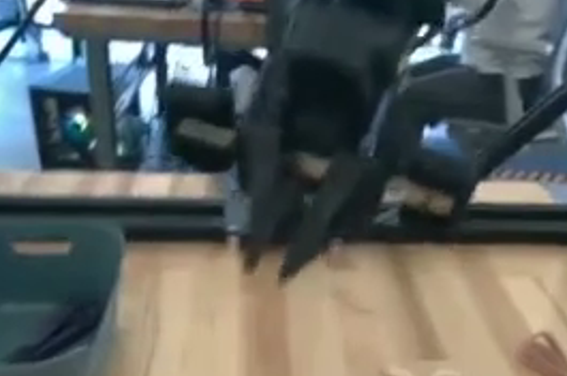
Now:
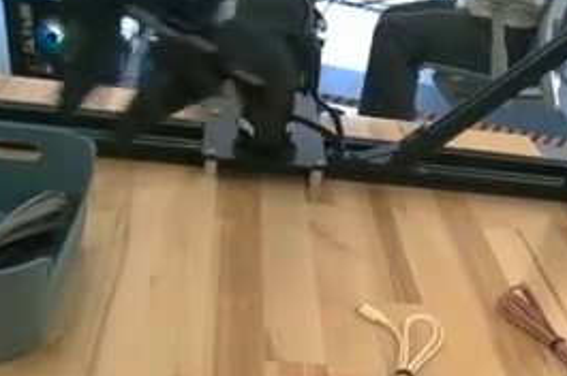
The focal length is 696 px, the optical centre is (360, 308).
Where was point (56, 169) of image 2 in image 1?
[88, 259]
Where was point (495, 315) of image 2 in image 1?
[520, 365]
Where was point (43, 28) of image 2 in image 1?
[68, 119]
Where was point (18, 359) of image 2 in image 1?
out of view
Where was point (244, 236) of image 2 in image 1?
[270, 306]
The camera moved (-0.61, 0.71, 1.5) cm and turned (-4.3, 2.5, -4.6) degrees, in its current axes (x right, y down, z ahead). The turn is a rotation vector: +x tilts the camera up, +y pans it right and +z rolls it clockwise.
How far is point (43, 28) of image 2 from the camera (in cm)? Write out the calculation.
In image 1: (68, 119)
Lens distortion: small
Corrected for the turn = (68, 119) rotated by (4.3, -2.5, 4.6) degrees = (43, 32)
Disparity in y = 32 - 28 = 4 px, too small to triangulate
Estimated depth ~ 228.2 cm
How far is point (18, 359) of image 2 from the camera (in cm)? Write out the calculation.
In image 1: out of view, so can't triangulate
Estimated depth ~ 44.8 cm
